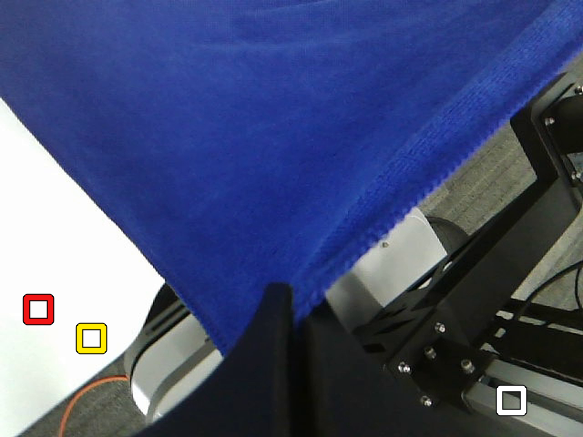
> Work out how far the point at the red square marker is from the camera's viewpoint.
11.9 inches
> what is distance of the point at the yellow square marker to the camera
12.4 inches
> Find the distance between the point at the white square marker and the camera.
12.6 inches
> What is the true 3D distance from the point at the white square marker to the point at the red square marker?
13.0 inches
